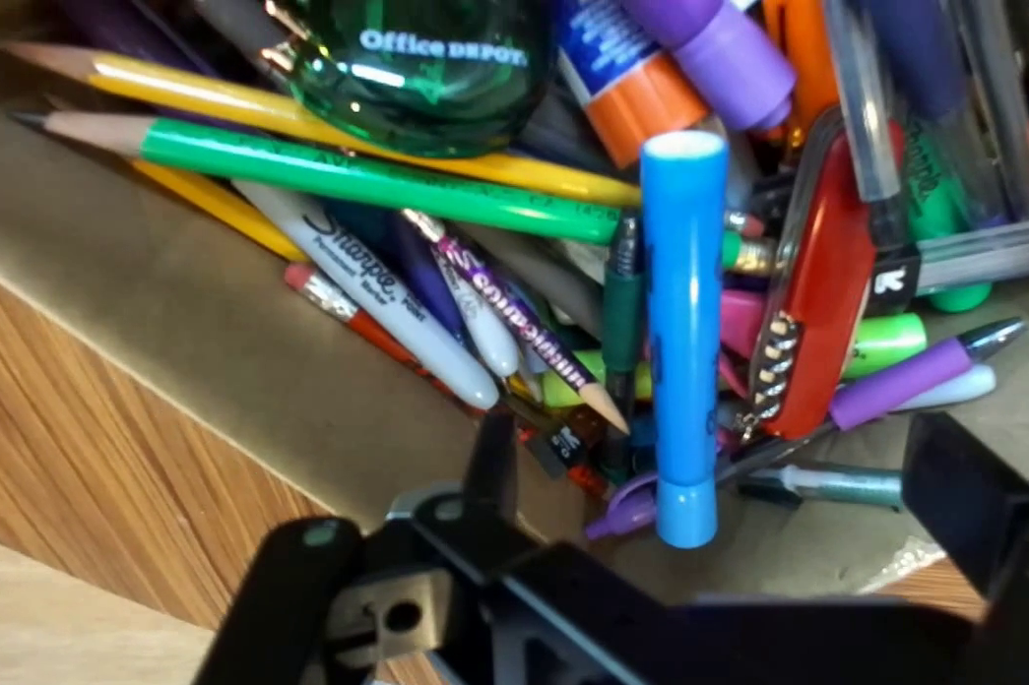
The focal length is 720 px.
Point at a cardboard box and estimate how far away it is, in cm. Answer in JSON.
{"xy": [238, 325], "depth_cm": 16.0}
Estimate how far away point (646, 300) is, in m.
0.177
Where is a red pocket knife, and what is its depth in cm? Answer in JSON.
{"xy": [824, 296], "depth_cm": 17.5}
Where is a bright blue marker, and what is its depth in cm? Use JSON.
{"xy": [685, 325], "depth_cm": 16.7}
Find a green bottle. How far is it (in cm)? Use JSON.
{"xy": [423, 75], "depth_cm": 13.8}
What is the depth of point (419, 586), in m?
0.112
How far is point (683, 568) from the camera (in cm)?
23.1
